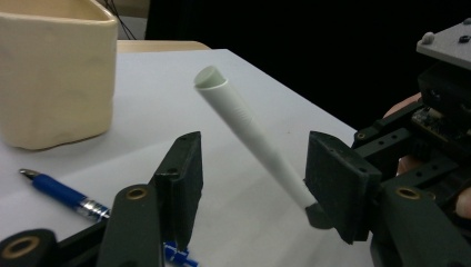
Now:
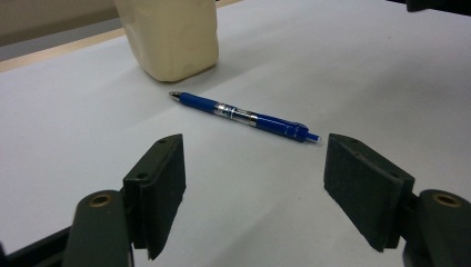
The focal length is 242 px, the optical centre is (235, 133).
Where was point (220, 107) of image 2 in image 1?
[87, 204]
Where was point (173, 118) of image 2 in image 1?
[11, 211]
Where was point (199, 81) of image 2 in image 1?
[75, 153]
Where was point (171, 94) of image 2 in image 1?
[23, 171]
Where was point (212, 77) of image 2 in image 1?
[95, 149]
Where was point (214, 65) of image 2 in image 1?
[105, 132]
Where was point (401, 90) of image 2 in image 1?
[289, 197]
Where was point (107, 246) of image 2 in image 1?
on the gripper
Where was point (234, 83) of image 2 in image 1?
[121, 164]
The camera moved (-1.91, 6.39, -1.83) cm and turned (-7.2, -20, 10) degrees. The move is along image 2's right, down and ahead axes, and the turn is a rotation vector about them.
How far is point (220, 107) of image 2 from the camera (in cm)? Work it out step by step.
Match in image 1: (87, 204)
Lens distortion: small
With the camera's turn undone = (87, 204) rotated by (7.2, 20, -10) degrees = (198, 179)
Shift in y = 179 − 107 = 72 px
Pixels from centre = 179 − 133 = 46 px
Depth = (focal length × move down − pixels from centre × move ahead) / shift = (242 × 6.39 − 46 × (-1.83)) / 72 = (1546.38 − (-84.18)) / 72 = 1630.56 / 72 = 22.6 cm
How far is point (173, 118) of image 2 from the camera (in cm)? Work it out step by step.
Match in image 1: (11, 211)
Lens distortion: small
With the camera's turn undone = (11, 211) rotated by (7.2, 20, -10) degrees = (147, 189)
Shift in y = 189 − 118 = 71 px
Pixels from centre = 189 − 133 = 56 px
Depth = (focal length × move down − pixels from centre × move ahead) / shift = (242 × 6.39 − 56 × (-1.83)) / 71 = (1546.38 − (-102.48)) / 71 = 1648.86 / 71 = 23.2 cm
